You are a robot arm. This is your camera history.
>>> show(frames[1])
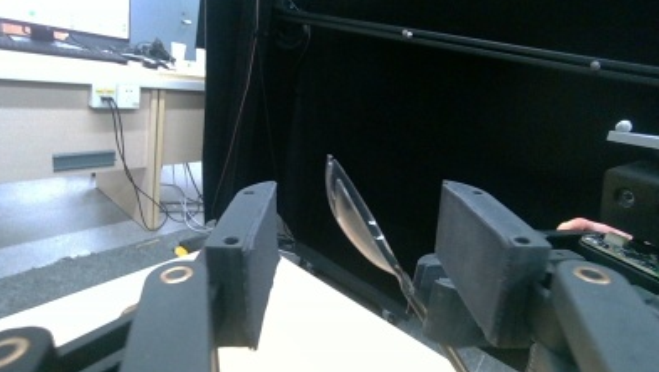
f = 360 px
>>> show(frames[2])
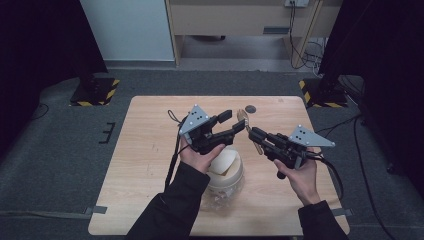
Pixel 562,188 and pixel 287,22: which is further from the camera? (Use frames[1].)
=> Pixel 287,22
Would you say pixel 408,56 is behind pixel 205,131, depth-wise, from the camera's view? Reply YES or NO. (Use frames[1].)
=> NO
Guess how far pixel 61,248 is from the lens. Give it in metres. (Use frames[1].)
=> Roughly 1.36 m
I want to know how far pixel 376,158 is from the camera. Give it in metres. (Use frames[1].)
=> Roughly 1.26 m
